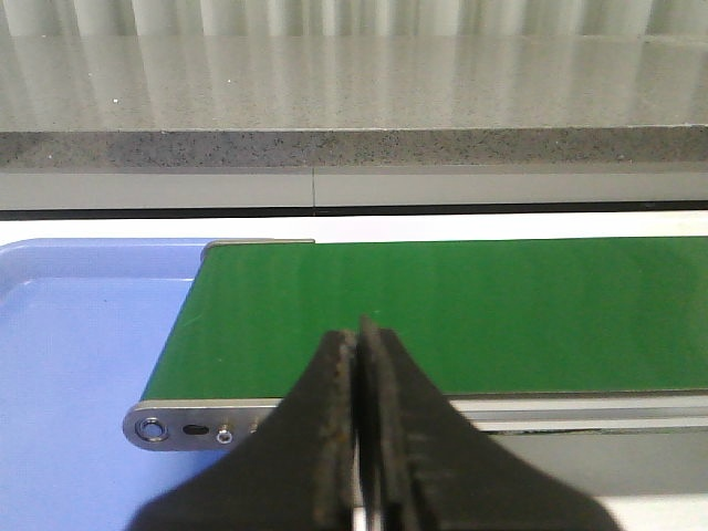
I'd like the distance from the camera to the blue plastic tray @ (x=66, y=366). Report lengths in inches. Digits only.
15

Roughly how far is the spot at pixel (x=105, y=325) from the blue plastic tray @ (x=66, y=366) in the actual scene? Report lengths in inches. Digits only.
2

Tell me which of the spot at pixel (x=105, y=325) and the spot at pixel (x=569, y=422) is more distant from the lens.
spot at pixel (x=105, y=325)

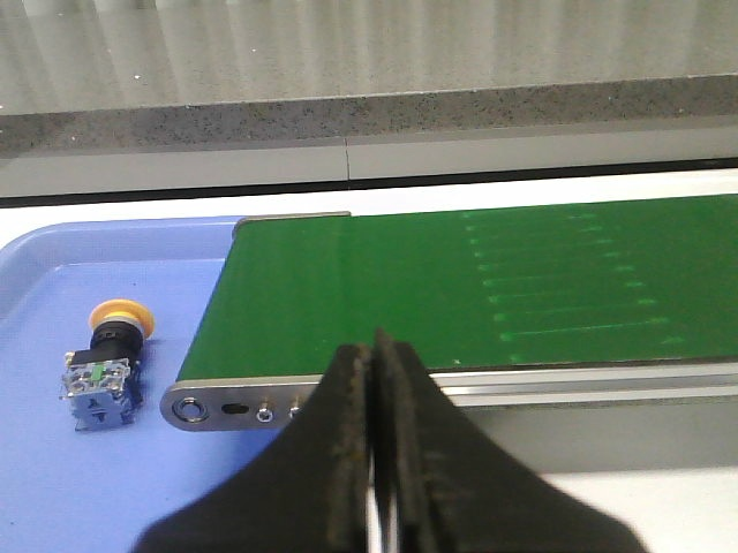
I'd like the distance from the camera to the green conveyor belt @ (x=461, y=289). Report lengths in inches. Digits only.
12

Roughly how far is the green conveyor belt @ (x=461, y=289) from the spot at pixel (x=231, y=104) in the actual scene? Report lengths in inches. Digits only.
13

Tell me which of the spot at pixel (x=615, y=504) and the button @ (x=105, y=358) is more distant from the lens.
button @ (x=105, y=358)

